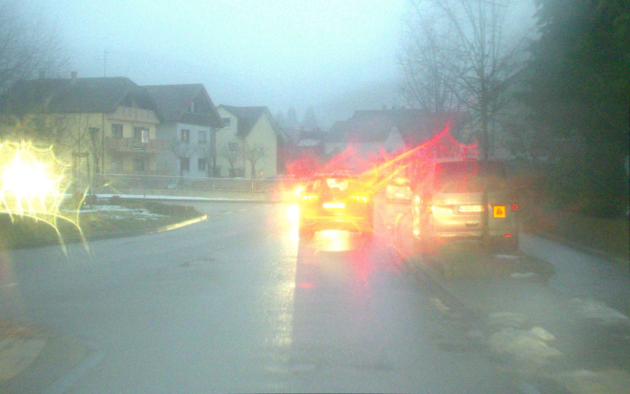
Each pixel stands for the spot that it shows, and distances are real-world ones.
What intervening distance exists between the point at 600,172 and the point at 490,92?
10.8 meters

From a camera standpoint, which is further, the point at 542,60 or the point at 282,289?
the point at 542,60

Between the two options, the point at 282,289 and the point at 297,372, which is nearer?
the point at 297,372

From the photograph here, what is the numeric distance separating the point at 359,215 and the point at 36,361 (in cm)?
1774

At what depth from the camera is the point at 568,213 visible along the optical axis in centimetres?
2592

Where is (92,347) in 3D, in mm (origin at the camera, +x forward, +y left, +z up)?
(9741, 1911, -1331)

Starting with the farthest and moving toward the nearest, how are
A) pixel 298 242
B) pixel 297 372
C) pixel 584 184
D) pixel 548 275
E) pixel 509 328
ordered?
pixel 584 184
pixel 298 242
pixel 548 275
pixel 509 328
pixel 297 372

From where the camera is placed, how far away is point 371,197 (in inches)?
1046

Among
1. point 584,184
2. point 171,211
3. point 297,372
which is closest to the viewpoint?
point 297,372

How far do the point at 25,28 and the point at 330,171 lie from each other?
1127 cm

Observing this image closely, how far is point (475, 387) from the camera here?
27.1 ft

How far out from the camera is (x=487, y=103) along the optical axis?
1808cm

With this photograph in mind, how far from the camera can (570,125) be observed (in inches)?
660

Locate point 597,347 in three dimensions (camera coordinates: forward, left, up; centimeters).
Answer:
(989, -250, -135)

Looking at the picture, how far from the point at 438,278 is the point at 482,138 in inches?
95.1

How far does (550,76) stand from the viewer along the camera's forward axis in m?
17.6

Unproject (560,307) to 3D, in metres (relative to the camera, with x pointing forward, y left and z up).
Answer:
(12.74, -2.81, -1.29)

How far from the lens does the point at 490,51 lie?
17814mm

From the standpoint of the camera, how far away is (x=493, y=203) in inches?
831

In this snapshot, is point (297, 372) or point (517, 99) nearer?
point (297, 372)

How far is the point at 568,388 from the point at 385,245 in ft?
60.1

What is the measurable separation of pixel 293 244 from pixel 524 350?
55.5 ft

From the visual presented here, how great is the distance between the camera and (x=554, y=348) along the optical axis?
9.75 meters
